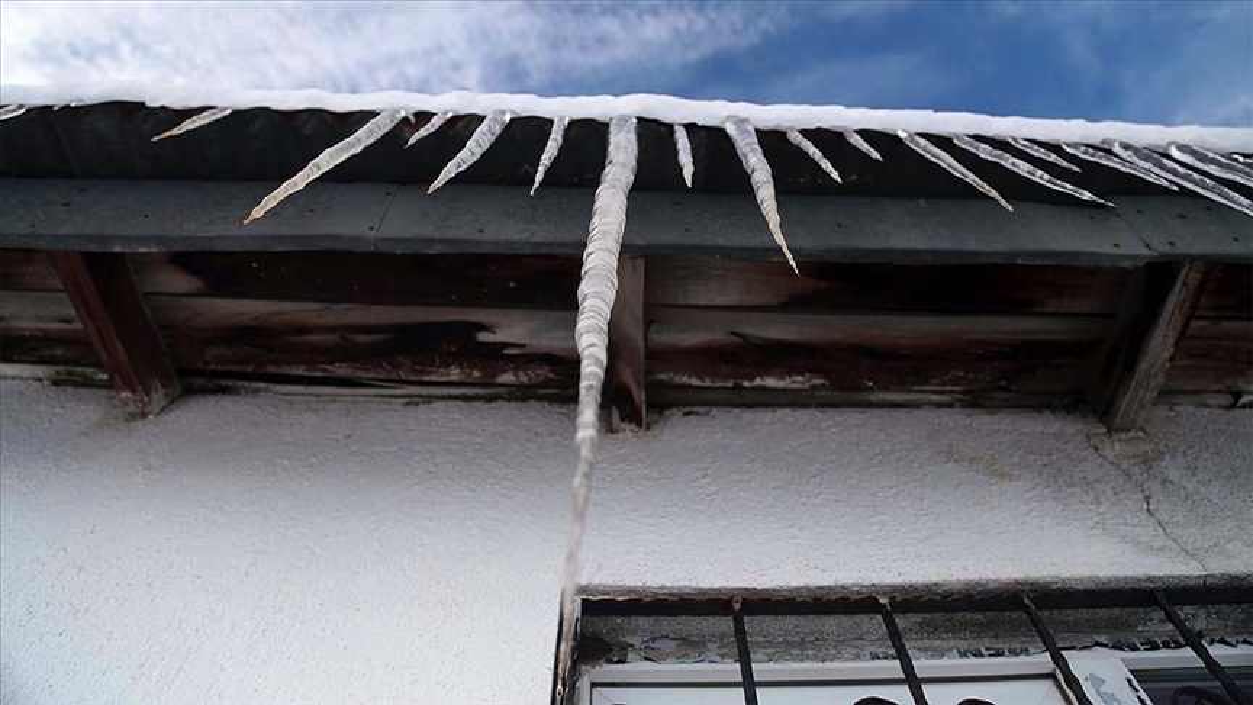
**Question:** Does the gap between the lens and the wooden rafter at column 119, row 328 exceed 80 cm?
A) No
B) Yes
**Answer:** B

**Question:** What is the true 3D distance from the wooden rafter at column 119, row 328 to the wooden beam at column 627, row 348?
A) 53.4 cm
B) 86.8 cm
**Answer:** B

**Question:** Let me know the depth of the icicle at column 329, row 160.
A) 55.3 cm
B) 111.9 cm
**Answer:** B

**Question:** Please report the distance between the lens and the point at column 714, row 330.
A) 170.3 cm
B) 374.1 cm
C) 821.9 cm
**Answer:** A

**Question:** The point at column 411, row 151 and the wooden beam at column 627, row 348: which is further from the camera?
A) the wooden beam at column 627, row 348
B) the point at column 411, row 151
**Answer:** A

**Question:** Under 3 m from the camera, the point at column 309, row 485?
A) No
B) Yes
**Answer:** B

